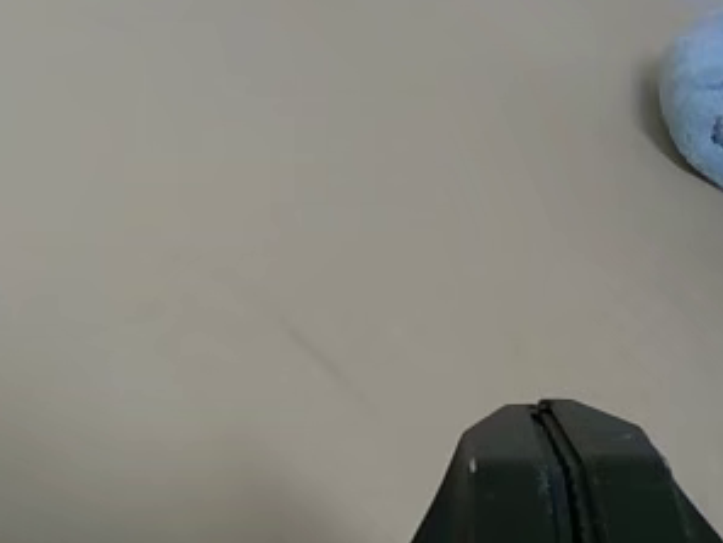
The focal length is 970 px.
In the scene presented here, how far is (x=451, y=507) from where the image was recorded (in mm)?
72

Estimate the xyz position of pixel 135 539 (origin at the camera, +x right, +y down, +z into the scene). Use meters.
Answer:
(-0.031, 0.037, 0.133)

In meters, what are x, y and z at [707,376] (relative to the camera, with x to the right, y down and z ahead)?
(0.088, 0.026, 0.236)

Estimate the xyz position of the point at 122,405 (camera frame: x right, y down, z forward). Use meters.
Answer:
(-0.037, 0.021, 0.154)

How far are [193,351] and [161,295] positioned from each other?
0.016 metres

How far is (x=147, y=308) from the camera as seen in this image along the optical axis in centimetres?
17.6

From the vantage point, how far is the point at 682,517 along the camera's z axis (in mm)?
68

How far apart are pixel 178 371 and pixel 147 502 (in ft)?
0.098

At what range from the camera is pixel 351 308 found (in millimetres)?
199

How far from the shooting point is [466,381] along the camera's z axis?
0.195 meters

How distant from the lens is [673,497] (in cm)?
7.0

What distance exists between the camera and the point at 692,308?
0.264m

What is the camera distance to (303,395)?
172 millimetres

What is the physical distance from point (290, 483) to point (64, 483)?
0.035 metres

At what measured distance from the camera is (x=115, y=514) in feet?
0.445

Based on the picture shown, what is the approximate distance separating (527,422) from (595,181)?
0.232 meters
